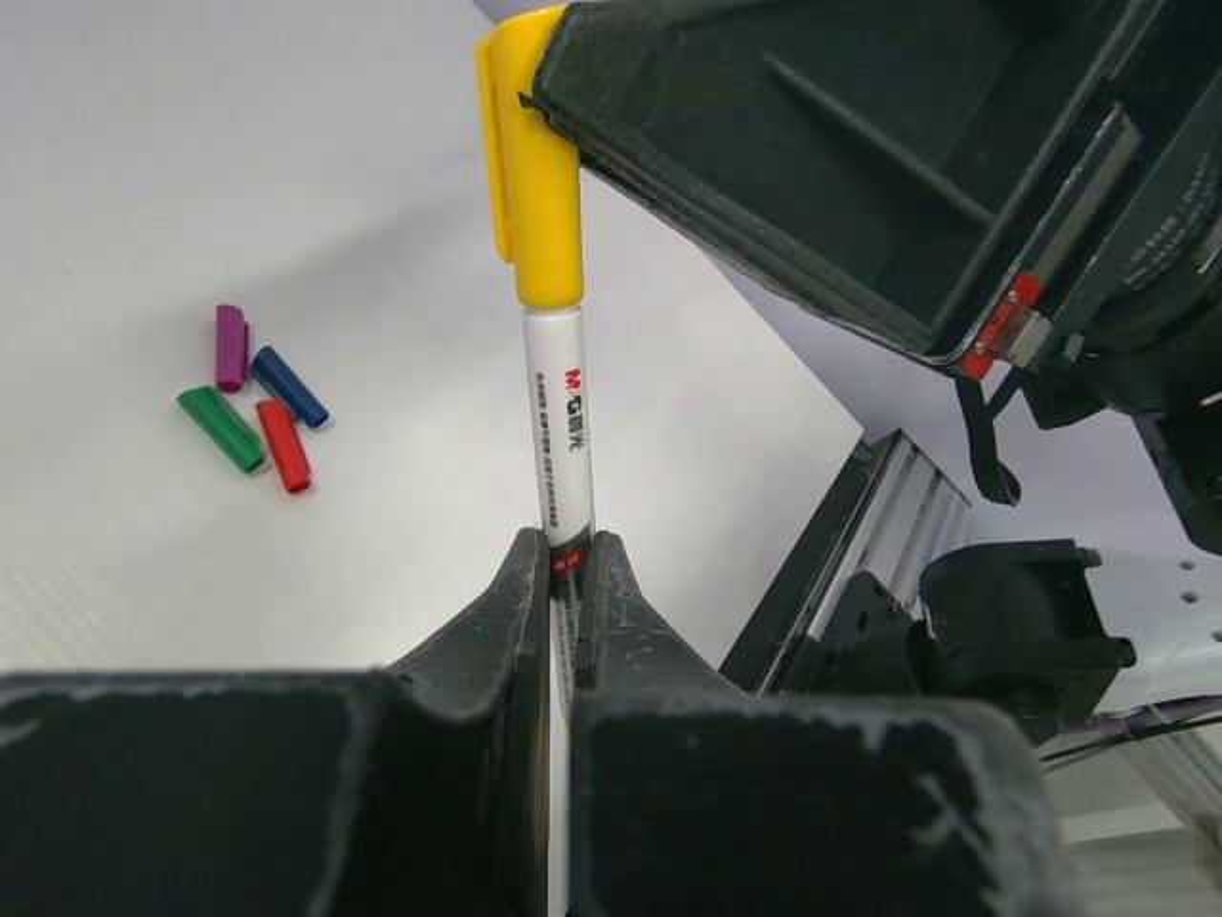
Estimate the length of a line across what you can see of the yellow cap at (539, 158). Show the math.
Physical span: about 1.4 cm
Edges: (489, 163), (576, 155)
Apparent span = sqrt((576 - 489)^2 + (163 - 155)^2) = 87 px
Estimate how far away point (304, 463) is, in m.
0.317
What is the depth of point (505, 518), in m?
0.370
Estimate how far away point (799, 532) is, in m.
0.501
